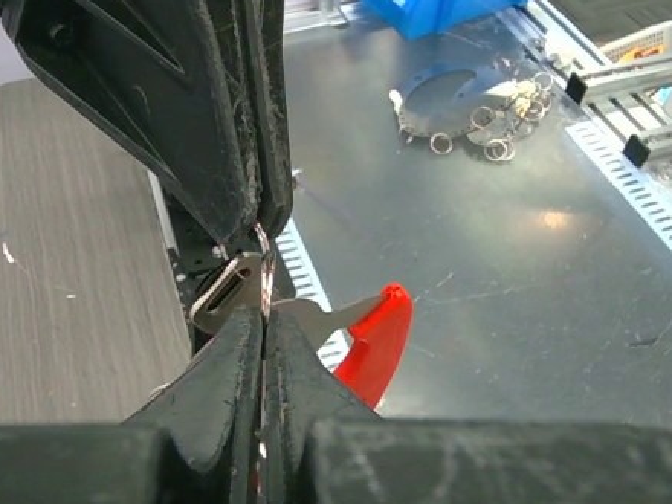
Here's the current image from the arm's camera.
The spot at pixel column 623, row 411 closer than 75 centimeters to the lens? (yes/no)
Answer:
Yes
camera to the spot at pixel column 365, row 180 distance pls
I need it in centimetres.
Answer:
70.6
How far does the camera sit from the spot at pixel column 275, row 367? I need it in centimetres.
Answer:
10.6
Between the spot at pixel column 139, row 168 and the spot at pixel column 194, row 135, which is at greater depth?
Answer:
spot at pixel column 139, row 168
